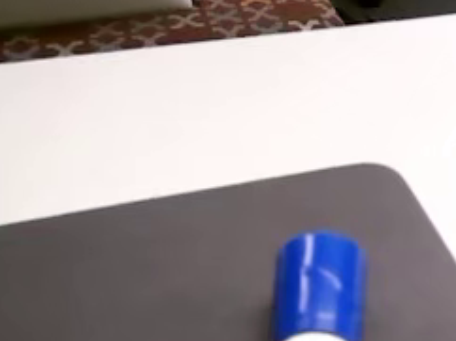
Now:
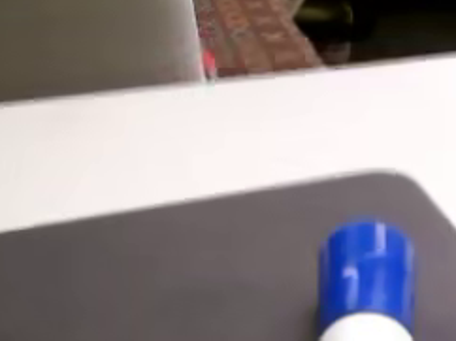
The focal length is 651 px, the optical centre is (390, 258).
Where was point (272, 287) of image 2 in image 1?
[252, 296]
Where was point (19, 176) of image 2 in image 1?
out of view
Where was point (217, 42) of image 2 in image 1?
out of view
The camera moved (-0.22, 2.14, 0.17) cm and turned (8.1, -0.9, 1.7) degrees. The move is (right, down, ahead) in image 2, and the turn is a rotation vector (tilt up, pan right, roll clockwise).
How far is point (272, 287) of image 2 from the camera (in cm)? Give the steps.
Match in image 1: (252, 296)
Lens distortion: small
Without the rotation = (252, 296) rotated by (-8.1, 0.9, -1.7) degrees = (263, 393)
Parallax in y = 393 - 287 = 106 px
Pixels from centre = 393 - 258 = 135 px
Depth = (focal length * move down - pixels from centre * move ahead) / parallax = (651 * 2.14 - 135 * 0.17) / 106 = (1393.14 - 22.95) / 106 = 1370.19 / 106 = 12.9 cm
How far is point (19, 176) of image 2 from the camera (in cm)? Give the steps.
Match in image 1: out of view, so can't triangulate
Estimated depth: about 16.6 cm
